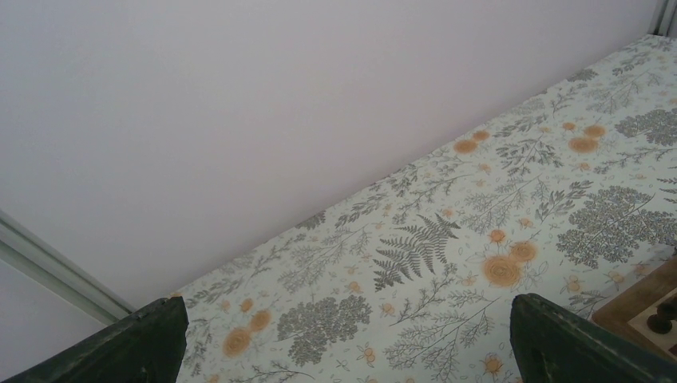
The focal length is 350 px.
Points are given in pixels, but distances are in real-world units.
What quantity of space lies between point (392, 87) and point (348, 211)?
218 mm

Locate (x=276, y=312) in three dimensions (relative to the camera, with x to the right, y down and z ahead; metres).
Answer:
(-0.089, 0.172, 0.487)

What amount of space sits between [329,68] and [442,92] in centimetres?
21.9

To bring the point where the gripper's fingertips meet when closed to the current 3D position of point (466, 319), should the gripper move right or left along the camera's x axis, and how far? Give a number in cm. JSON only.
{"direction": "right", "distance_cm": 14.8}

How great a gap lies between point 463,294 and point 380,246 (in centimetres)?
13.8

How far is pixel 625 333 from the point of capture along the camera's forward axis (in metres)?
0.329

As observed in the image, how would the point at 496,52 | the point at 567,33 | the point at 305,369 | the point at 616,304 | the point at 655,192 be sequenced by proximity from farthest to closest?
the point at 567,33 > the point at 496,52 > the point at 655,192 > the point at 305,369 > the point at 616,304

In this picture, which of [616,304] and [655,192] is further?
[655,192]

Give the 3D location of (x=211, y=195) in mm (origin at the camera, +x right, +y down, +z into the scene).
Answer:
(-198, 7, 531)

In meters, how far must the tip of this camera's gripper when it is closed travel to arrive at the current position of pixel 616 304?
0.387

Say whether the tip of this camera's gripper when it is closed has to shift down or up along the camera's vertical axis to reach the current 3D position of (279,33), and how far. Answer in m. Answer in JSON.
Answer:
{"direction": "up", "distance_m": 0.239}

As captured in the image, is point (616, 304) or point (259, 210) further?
point (259, 210)

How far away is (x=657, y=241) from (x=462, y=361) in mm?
277

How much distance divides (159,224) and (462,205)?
463mm

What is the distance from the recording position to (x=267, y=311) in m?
0.492

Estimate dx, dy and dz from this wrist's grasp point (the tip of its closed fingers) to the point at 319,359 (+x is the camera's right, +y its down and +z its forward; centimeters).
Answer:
(-2.7, 17.2, 32.6)

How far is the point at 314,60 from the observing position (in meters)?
0.489

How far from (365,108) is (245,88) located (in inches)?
7.56

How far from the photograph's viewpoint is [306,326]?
1.502ft

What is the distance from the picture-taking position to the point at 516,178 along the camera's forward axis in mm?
540

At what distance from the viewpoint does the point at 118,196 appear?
0.478 metres

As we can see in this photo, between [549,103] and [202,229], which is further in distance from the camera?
[549,103]

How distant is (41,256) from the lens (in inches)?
17.73

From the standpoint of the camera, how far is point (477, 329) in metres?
0.394

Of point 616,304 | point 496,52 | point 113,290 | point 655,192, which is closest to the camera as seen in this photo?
point 616,304

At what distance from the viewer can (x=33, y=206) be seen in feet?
1.440

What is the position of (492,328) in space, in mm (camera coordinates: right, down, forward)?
(173, 157, 390)
